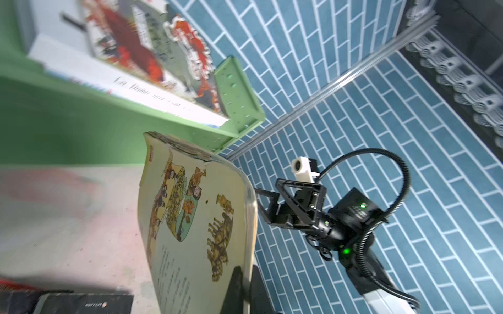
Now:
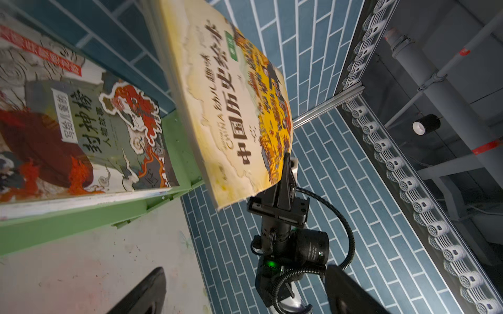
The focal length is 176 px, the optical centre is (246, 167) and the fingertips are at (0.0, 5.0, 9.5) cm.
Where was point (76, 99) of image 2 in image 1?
[148, 19]
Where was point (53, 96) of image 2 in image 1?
[133, 11]
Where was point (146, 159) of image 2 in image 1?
[201, 86]
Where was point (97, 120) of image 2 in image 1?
[164, 40]
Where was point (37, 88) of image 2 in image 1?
[124, 1]
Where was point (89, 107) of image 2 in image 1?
[158, 28]
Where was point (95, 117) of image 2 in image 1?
[162, 38]
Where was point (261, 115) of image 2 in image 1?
out of view
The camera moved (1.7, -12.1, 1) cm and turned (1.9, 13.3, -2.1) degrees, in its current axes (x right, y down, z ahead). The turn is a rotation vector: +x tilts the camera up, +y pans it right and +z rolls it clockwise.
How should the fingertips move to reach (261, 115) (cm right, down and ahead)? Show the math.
In image 1: out of view, so can't triangulate
Depth ≈ 19.9 cm
Right of the camera ≈ 1.8 cm
Down from the camera ≈ -5.6 cm
Offset = (right, down, depth) - fingertips = (1.8, -5.6, 19.9) - (0.0, 5.0, 9.5) = (1.8, -10.6, 10.4) cm
Between the fingers? no
